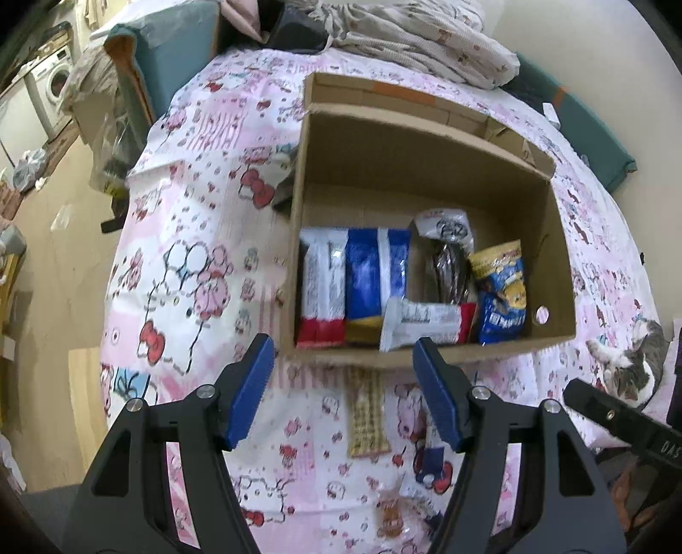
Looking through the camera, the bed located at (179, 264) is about 9.4 in away.
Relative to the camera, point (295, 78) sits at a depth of 17.8 in.
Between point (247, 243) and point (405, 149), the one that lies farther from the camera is point (247, 243).
